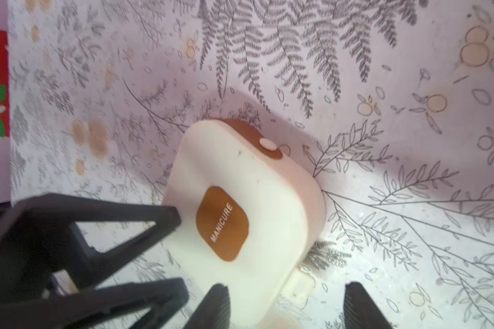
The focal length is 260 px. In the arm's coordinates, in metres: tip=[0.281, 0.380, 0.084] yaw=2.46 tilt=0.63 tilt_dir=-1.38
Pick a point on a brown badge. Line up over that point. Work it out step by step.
Brown badge: at (221, 216)
Where the gripper would land: (344, 236)
Error right in the image ≈ -0.069 m
Error up in the image ≈ 0.009 m
Image right, in the arm's axes = (cos(yaw), sin(yaw)) = (cos(2.46), sin(2.46)) = (-0.777, 0.630)
Image up, in the arm's axes = (-sin(yaw), cos(yaw)) = (-0.630, -0.777)
Move = error right * image right + error up * image up = -0.069 * (-0.777, 0.630) + 0.009 * (-0.630, -0.777) = (0.048, -0.050) m
Target = tip + move = (0.281, 0.380) + (0.048, -0.050) = (0.329, 0.330) m
Distance to move = sqrt(0.048^2 + (-0.050)^2) = 0.069 m
Already lined up (within 0.02 m)? 0.069 >= 0.02, so no
